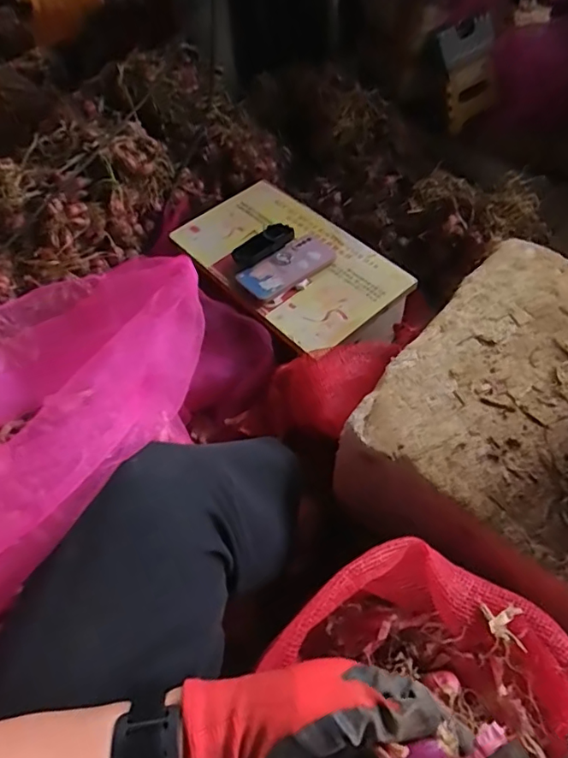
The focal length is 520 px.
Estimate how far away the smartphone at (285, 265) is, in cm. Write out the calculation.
Edges: (248, 292), (327, 244)
True size parallel to the image plane ≈ 15.3 cm
Size in the image = √((327 - 248)² + (292 - 244)²) = 92 px
Depth = focal length × true size / size in the image = 520 × 15.3 / 92 = 86.5 cm
